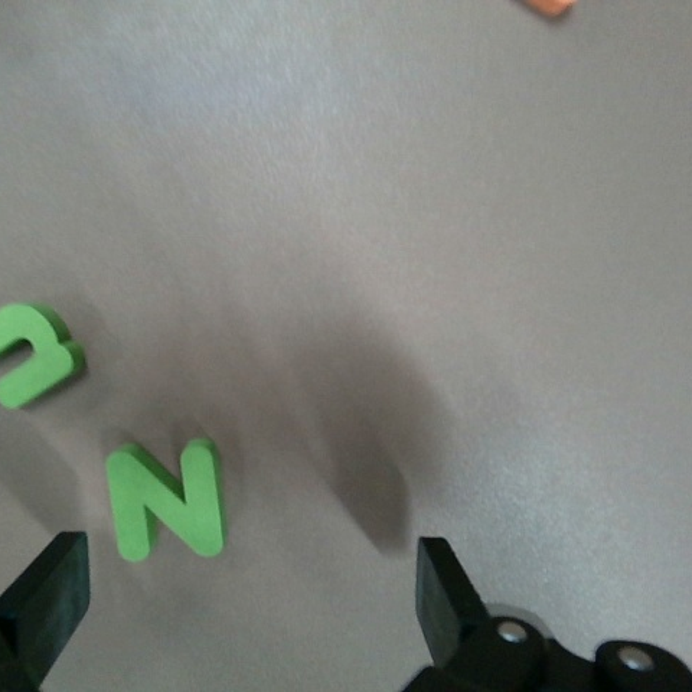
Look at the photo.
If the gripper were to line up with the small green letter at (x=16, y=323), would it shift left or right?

left

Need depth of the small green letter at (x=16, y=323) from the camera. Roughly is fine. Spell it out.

fourteen centimetres

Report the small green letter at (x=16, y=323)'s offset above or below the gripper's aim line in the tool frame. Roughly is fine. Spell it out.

up seven centimetres

